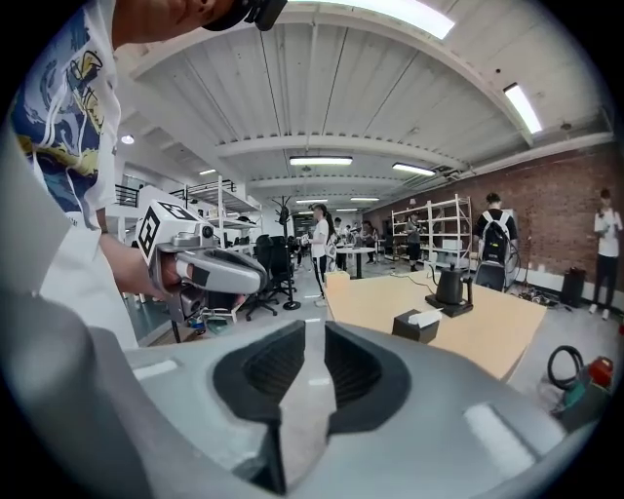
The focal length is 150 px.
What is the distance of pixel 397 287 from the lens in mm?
846

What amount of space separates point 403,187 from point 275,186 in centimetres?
396.8

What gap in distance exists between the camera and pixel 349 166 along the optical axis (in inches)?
128.67

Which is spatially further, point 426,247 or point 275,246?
point 426,247

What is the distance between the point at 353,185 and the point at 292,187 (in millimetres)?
1876

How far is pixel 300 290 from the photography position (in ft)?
9.186

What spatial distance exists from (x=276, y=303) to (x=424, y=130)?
3.790 metres

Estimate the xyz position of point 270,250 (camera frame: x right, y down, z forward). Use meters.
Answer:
(-0.582, 0.047, 1.953)

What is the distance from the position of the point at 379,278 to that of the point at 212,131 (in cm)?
294.6

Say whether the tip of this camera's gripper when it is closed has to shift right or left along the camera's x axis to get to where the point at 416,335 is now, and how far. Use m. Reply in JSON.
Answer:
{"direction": "right", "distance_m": 0.310}

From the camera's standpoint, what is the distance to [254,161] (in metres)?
2.759

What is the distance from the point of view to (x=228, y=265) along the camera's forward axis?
13.9 centimetres

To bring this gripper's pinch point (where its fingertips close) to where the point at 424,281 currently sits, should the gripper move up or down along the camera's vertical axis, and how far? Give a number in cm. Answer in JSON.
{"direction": "down", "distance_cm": 18.3}

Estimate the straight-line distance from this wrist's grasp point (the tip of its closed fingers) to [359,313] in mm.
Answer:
591

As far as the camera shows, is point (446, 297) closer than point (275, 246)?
Yes

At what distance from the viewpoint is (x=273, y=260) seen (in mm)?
2141

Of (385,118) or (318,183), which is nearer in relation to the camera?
(385,118)

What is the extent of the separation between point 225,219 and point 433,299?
216.1 cm

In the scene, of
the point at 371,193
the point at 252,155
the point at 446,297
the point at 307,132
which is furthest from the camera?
the point at 371,193

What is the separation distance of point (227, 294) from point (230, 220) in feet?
6.862

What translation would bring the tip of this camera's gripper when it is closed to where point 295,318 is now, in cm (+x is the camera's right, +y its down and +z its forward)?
(-22.3, 89.4, 173.0)

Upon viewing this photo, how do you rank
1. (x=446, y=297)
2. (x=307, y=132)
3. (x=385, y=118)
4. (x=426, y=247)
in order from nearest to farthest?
(x=446, y=297)
(x=385, y=118)
(x=307, y=132)
(x=426, y=247)

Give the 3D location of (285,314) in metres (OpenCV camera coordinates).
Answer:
(-0.394, 0.944, 1.939)

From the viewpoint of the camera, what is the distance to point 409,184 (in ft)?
12.521

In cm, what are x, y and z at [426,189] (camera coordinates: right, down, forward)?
(355.6, -182.1, 373.9)

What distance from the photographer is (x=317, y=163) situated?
247.4 centimetres

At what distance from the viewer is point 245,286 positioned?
0.137 m
